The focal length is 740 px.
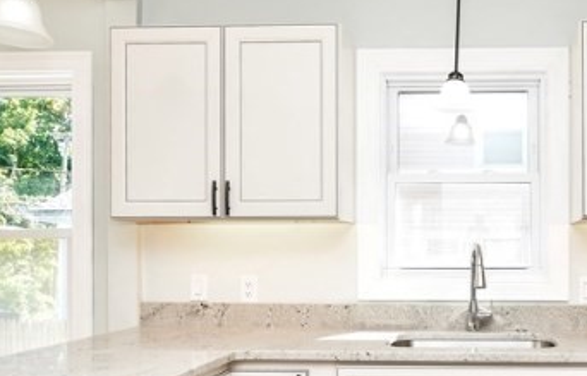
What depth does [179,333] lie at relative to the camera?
3023 mm

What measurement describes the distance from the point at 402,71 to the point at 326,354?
4.22ft

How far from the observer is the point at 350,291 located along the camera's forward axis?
309 cm

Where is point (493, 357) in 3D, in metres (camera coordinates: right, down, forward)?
(0.64, 0.54, 2.26)

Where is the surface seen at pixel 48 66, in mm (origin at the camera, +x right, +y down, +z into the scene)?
(-977, -485, 3448)

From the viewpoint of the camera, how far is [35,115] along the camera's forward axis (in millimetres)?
3530

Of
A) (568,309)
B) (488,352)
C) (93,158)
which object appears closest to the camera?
(488,352)

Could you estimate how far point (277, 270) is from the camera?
3169 millimetres

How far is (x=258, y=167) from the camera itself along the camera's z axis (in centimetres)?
287

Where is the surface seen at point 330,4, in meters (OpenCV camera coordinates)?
(0.17, -0.76, 3.22)

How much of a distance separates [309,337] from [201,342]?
0.40 metres

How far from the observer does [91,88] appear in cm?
339

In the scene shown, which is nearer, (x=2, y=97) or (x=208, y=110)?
(x=208, y=110)

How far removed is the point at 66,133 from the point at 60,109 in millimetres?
104

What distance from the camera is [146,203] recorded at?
2965 mm

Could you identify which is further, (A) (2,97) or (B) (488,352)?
(A) (2,97)

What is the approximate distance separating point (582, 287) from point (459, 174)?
70cm

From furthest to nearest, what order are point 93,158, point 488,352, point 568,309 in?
point 93,158
point 568,309
point 488,352

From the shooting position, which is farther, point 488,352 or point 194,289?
point 194,289

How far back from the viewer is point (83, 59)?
135 inches

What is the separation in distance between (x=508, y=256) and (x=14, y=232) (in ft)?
6.93

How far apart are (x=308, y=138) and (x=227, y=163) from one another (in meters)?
0.32

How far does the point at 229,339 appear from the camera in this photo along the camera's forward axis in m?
2.77
